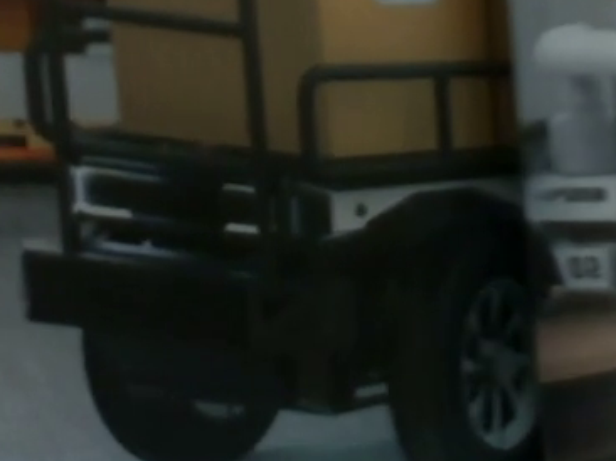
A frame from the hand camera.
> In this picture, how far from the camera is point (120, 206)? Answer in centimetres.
about 14.3 centimeters
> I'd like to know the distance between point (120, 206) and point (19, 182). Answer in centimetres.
about 1.3 centimeters
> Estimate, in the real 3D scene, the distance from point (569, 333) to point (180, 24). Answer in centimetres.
about 7.7 centimeters
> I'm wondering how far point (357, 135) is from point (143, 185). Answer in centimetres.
about 3.4 centimeters
